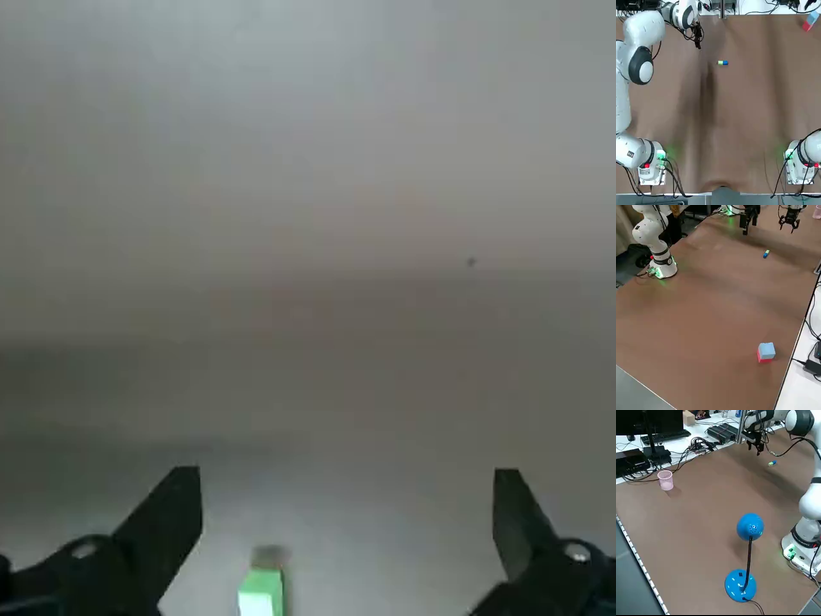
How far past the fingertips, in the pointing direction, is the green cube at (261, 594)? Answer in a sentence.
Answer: Depth-wise, along the approach, the green cube at (261, 594) lies in front of the fingers by 4.7 inches.
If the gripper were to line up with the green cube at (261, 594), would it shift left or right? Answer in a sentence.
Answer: Measured against the claw, the green cube at (261, 594) lies left.
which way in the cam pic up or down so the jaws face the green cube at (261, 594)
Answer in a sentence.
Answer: To aim directly at the green cube at (261, 594), the end effector must shift, in its own camera frame, down.
